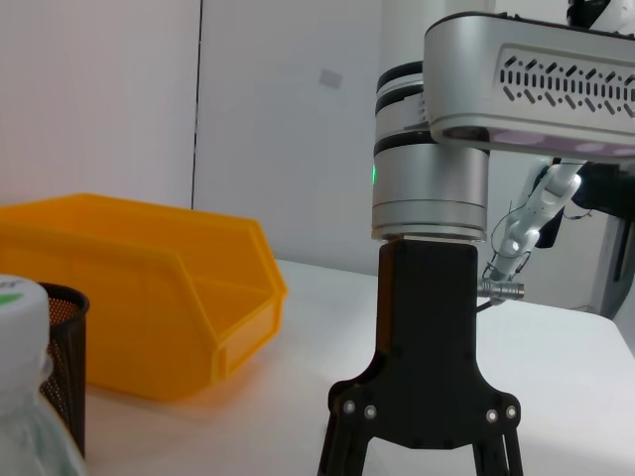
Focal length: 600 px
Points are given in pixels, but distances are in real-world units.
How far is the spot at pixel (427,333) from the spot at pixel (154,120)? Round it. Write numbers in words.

sixty-four centimetres

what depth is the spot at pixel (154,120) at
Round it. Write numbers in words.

seventy-nine centimetres

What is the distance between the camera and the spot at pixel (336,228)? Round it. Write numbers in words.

eighty-seven centimetres

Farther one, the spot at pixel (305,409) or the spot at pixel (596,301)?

the spot at pixel (596,301)

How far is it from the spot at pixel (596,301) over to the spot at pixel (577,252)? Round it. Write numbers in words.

twenty-nine centimetres

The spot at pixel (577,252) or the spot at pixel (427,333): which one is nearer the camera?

the spot at pixel (427,333)

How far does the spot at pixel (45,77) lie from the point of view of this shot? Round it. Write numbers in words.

fifty-nine centimetres

